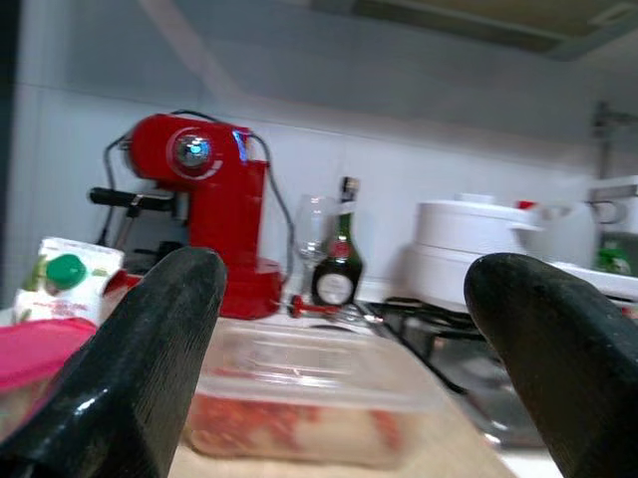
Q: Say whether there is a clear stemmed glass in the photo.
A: Yes, there is
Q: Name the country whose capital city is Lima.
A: Peru
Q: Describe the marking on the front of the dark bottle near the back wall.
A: A pale label with a red seal above it
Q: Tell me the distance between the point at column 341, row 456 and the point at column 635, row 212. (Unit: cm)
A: 81.2cm
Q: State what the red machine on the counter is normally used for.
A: Making coffee
